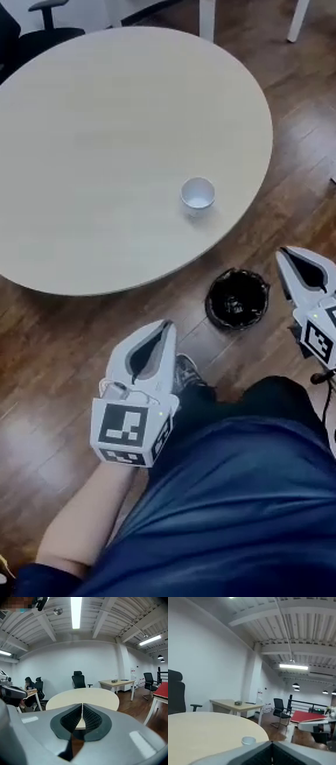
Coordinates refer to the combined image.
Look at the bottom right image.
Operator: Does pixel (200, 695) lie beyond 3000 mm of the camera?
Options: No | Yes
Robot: No
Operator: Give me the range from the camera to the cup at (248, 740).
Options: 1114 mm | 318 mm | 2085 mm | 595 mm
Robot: 318 mm
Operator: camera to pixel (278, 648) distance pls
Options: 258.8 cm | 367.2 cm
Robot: 258.8 cm
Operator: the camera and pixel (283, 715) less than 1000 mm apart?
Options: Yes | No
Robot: No
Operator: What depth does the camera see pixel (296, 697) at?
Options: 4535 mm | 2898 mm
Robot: 4535 mm
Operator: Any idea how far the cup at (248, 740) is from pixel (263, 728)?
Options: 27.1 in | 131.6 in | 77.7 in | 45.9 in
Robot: 77.7 in
